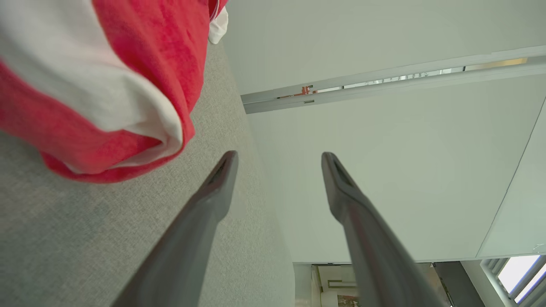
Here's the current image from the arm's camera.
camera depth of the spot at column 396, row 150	74.8 centimetres
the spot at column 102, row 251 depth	12.7 centimetres
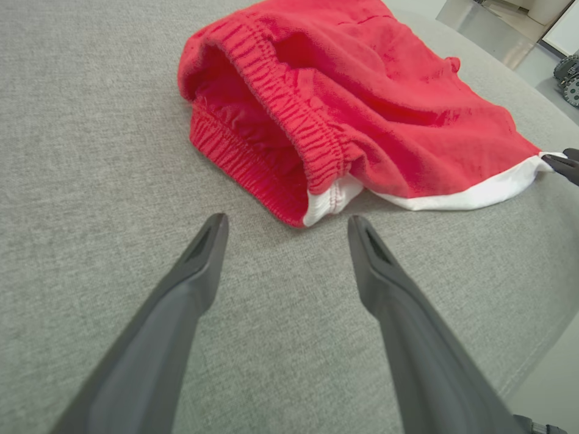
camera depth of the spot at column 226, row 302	11.5 centimetres
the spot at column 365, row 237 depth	9.3 centimetres
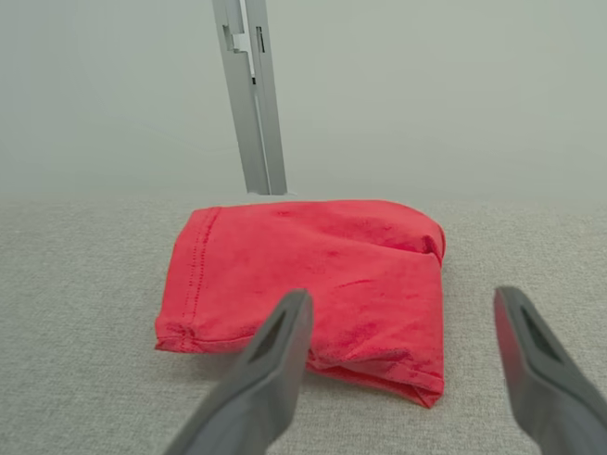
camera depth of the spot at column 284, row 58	73.0 centimetres
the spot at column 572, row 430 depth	6.2 centimetres
